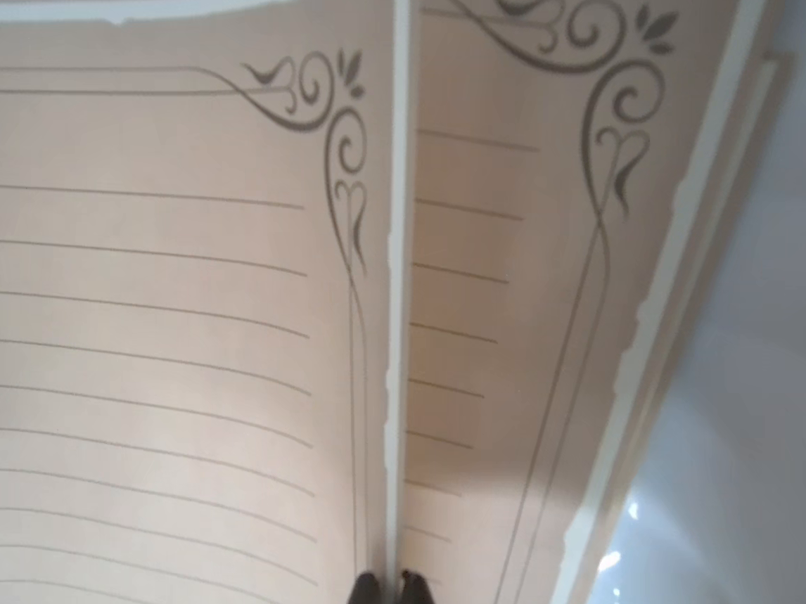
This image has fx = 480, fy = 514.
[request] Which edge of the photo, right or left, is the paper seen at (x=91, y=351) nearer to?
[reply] left
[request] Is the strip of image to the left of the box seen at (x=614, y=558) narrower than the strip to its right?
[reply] no
